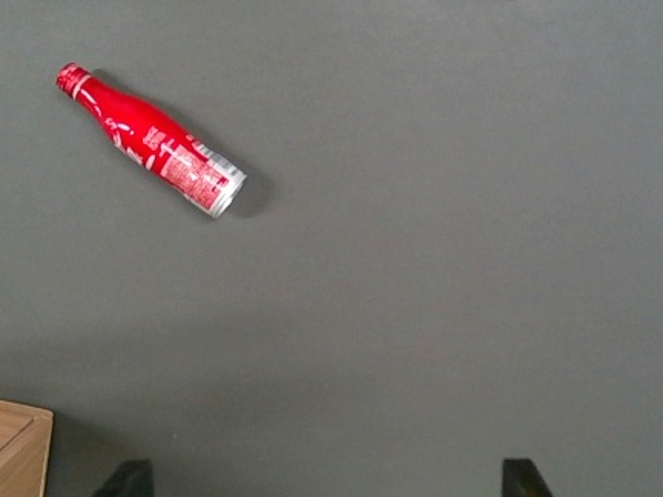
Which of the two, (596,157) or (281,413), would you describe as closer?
(596,157)

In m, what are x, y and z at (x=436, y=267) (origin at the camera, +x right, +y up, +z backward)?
(0.111, -0.020, -0.617)

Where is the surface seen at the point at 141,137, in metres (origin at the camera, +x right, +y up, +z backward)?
(-0.172, 0.102, -0.551)

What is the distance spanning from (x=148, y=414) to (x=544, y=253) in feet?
1.526

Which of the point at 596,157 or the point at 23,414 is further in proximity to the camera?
the point at 23,414

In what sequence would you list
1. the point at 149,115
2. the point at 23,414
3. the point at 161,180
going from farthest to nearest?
the point at 23,414, the point at 161,180, the point at 149,115

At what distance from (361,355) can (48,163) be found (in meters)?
0.374

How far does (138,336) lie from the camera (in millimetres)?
639

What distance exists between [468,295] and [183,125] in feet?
1.112

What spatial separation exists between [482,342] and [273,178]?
11.16 inches

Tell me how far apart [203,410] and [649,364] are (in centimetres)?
50.0

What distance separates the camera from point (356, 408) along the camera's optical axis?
65.4 cm

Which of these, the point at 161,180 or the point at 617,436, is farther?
the point at 617,436

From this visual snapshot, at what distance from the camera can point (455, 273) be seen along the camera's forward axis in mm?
618

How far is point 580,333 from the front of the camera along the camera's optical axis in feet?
2.069

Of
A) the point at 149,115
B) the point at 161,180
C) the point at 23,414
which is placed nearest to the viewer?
the point at 149,115

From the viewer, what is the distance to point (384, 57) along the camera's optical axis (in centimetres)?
57.2

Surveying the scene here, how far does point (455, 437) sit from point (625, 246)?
0.281 metres

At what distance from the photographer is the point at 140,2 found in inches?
22.26

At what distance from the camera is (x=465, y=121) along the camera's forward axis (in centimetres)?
58.4

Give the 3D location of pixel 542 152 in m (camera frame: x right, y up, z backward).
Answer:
(0.213, 0.097, -0.589)

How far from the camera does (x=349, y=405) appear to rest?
65.3cm

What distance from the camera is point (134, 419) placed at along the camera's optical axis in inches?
26.00
